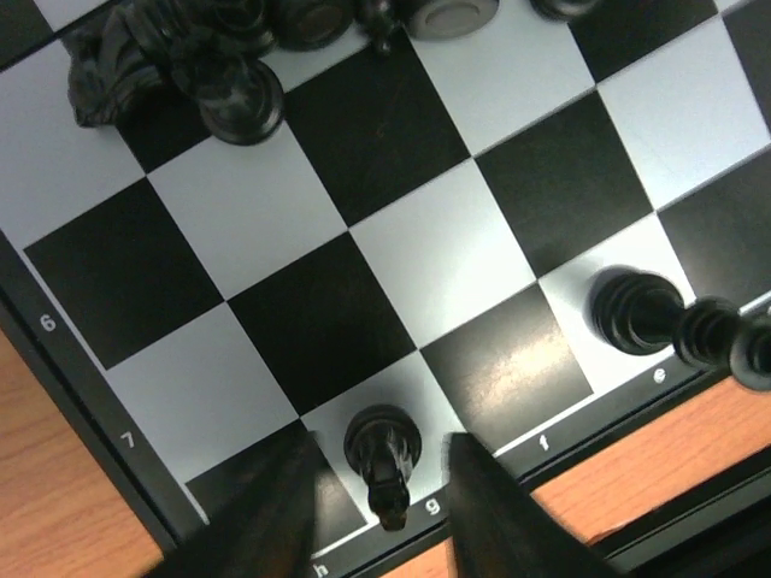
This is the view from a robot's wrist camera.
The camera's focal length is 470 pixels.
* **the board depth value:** 105 millimetres
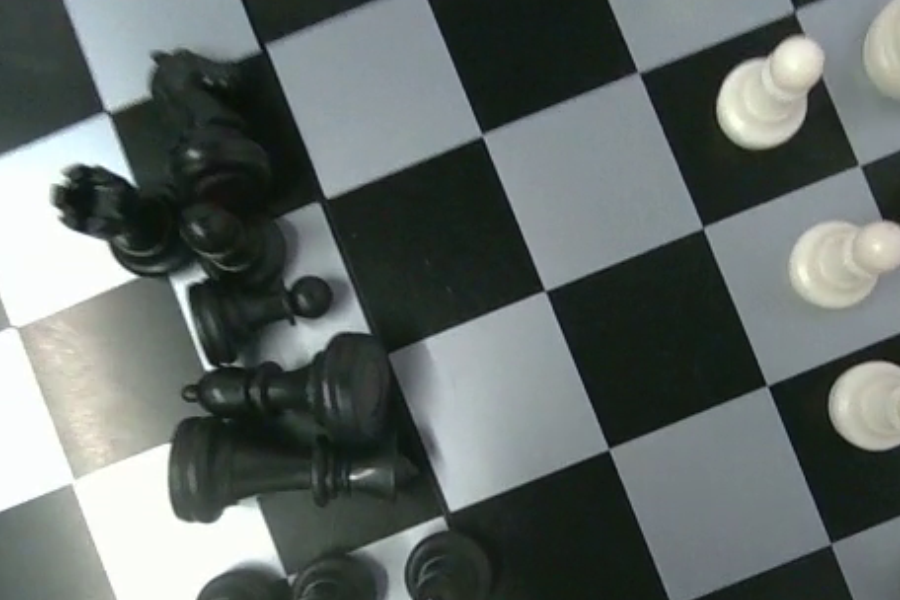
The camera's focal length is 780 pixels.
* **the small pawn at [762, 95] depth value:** 135 millimetres
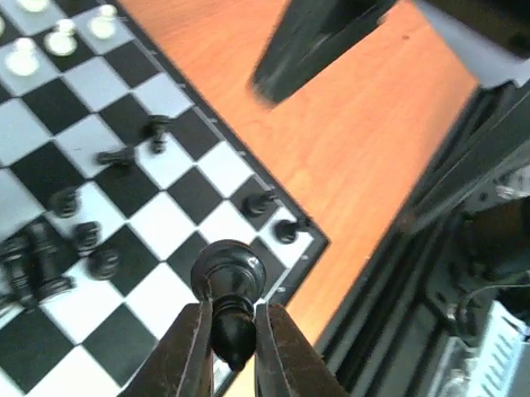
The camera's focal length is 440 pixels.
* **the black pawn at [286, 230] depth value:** 300 millimetres
